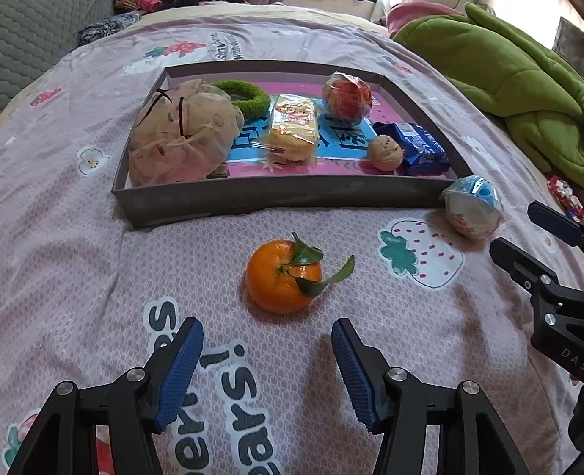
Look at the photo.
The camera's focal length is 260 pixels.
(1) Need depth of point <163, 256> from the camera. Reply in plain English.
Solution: I'd say 0.144 metres.
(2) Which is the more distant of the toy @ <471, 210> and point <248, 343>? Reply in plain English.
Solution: The farther one is the toy @ <471, 210>.
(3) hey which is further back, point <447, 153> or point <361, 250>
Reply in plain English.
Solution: Point <447, 153> is further away.
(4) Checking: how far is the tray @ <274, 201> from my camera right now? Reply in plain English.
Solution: 0.170 metres, roughly.
